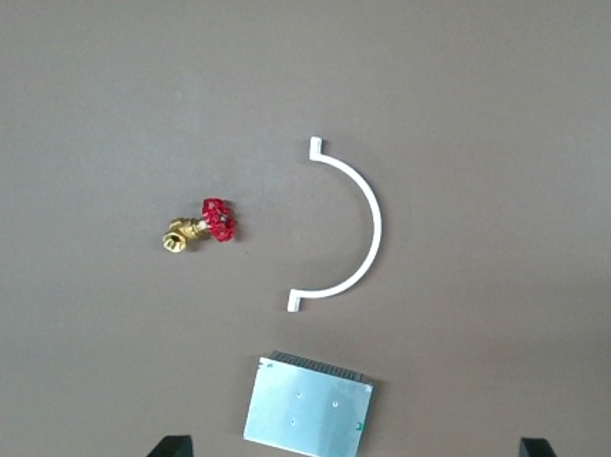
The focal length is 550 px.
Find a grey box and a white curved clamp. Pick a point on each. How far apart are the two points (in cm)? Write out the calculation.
Grey box: at (308, 403), depth ~ 62.0 cm
White curved clamp: at (318, 154), depth ~ 61.2 cm
Offset in the image plane ~ 27.9 cm
Depth offset = 62.0 - 61.2 = 0.8 cm
Distance = sqrt(offset in the image plane**2 + depth offset**2) = sqrt(27.9**2 + 0.8**2) = 27.9 cm
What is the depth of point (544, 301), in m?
0.636
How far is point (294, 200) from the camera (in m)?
0.636
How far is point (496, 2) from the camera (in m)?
0.608
